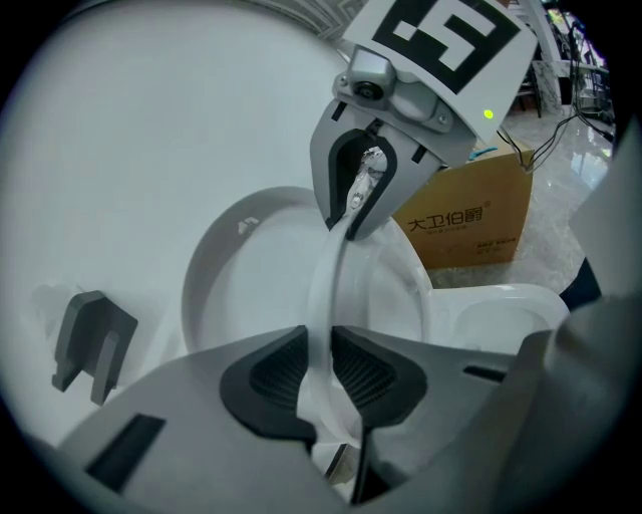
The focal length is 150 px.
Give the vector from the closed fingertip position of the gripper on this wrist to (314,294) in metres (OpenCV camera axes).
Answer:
(-0.012, -0.023, 0.002)

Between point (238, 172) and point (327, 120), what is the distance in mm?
335

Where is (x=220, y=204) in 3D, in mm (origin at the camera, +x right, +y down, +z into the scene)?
(-224, -115, 299)

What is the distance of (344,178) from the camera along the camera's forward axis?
5.19 inches

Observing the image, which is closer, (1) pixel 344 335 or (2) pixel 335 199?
(1) pixel 344 335

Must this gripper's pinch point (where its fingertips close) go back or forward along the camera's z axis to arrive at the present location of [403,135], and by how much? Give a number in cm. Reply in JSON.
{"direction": "back", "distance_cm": 2.9}

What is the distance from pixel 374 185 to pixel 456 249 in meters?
0.548

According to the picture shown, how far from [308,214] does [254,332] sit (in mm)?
188

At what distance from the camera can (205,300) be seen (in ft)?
0.404

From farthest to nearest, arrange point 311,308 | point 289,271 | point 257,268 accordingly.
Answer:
point 289,271 → point 257,268 → point 311,308

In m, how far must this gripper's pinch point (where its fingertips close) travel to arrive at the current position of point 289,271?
0.104

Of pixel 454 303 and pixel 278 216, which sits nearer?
pixel 278 216

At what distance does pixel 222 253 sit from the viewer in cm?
14.6

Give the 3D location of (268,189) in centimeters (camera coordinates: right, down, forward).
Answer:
(-6.5, -8.3, 17.8)

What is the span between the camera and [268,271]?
17.9 cm

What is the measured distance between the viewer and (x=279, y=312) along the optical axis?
171 millimetres

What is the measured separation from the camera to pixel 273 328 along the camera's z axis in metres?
0.159

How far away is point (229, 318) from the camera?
13.5cm

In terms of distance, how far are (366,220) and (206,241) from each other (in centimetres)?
14.9

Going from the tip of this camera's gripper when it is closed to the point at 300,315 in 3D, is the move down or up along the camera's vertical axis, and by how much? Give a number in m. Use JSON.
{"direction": "down", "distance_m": 0.025}

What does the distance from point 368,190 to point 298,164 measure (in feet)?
1.023

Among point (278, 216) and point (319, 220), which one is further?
point (319, 220)

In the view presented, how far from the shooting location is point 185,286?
0.102m

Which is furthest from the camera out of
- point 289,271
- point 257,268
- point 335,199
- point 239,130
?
point 239,130

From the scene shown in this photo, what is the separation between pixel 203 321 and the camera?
11.5 cm

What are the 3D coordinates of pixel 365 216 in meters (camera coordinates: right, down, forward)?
(0.039, -0.033, 0.124)

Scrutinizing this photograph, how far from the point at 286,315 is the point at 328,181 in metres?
0.155
